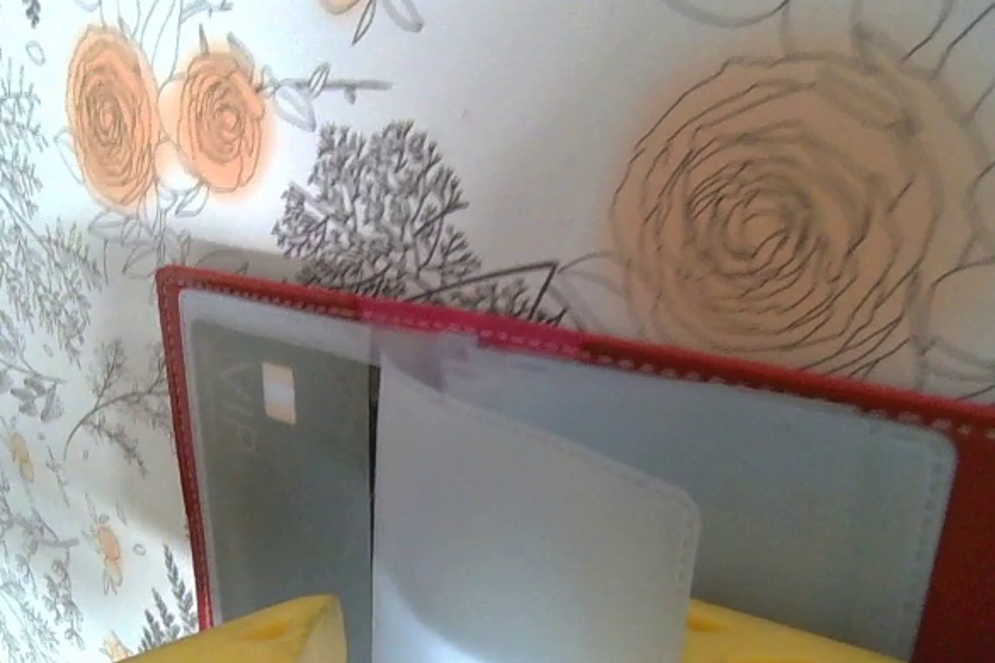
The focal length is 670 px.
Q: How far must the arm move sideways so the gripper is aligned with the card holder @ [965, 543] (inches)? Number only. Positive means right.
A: +2.0
